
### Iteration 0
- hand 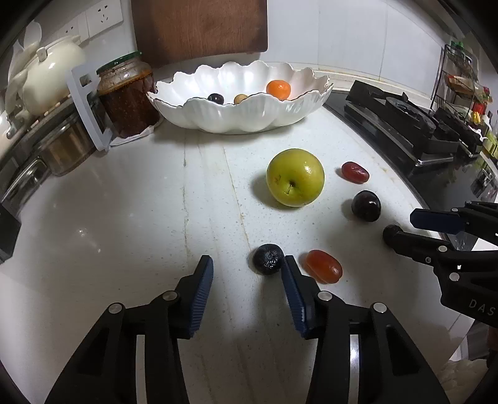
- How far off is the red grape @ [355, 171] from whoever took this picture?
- Seen from the camera, the red grape @ [355, 171] lies at a depth of 17.4 cm.
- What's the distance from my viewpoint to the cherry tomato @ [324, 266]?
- Along the camera's viewing axis, the cherry tomato @ [324, 266] is 11.8 cm out.

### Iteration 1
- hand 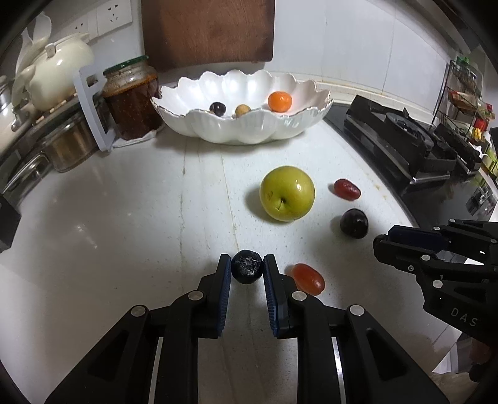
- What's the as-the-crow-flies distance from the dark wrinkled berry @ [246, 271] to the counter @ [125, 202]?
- distance from the dark wrinkled berry @ [246, 271] to the counter @ [125, 202] is roughly 17.2 cm
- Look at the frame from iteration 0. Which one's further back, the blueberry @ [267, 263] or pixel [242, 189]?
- Of the blueberry @ [267, 263] and pixel [242, 189], the one farther from the camera is pixel [242, 189].
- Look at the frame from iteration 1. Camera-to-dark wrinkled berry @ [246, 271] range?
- In camera coordinates, the dark wrinkled berry @ [246, 271] has a depth of 11.1 cm.
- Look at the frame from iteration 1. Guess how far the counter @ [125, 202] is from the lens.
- The counter @ [125, 202] appears at a camera distance of 19.3 cm.
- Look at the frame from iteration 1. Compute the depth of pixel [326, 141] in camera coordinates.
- Pixel [326, 141] has a depth from the camera of 26.9 cm.
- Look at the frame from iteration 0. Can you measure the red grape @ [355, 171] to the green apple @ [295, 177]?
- The straight-line distance between the red grape @ [355, 171] and the green apple @ [295, 177] is 8.7 cm.
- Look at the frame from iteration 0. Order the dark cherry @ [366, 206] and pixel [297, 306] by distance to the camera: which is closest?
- From the camera's viewpoint, the closer of the dark cherry @ [366, 206] and pixel [297, 306] is pixel [297, 306].
